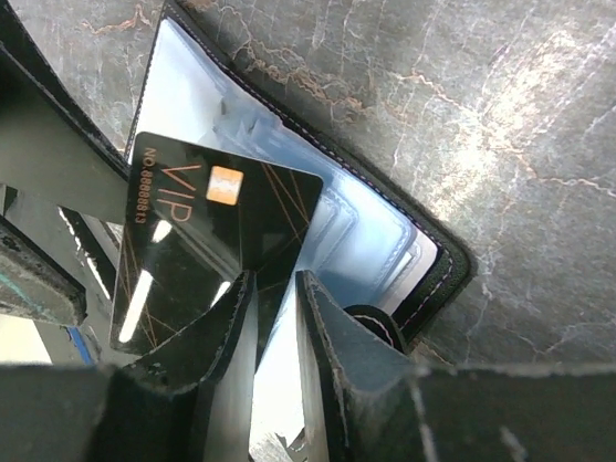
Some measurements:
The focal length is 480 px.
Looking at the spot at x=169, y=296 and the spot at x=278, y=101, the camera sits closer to the spot at x=169, y=296.
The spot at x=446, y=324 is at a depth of 0.129 metres.
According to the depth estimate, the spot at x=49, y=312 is 0.116 metres from the camera.
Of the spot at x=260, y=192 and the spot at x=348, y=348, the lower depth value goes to the spot at x=348, y=348.
